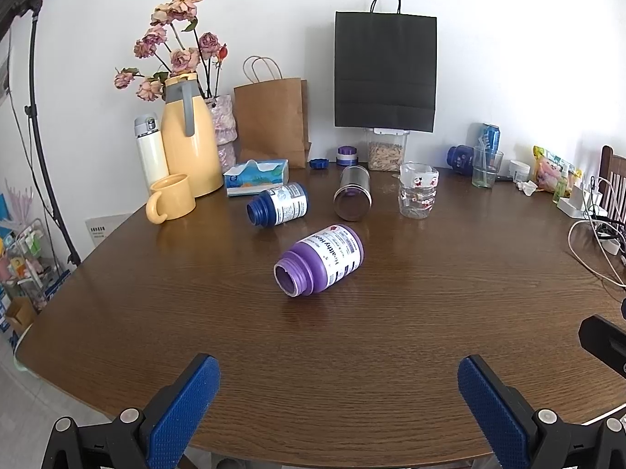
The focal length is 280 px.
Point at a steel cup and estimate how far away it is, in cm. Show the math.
Position in the image: (353, 194)
Endpoints: (338, 188), (371, 199)
Size in the image = sqrt((371 - 338)**2 + (199 - 188)**2) = 35 px
True size ~ 5.8 cm
Depth = focal length * true size / size in the image = 280 * 5.8 / 35 = 46.4 cm
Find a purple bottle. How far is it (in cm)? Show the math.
Position in the image: (321, 260)
Endpoints: (277, 282), (360, 241)
Size in the image = sqrt((360 - 277)**2 + (282 - 241)**2) = 93 px
True size ~ 10.9 cm
Depth = focal length * true size / size in the image = 280 * 10.9 / 93 = 32.8 cm
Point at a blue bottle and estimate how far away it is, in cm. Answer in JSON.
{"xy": [279, 205], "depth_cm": 43.5}
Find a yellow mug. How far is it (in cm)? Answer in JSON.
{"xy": [171, 196], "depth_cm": 48.4}
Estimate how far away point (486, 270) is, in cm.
37.3
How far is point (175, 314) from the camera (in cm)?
30.6
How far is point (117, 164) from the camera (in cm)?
79.8
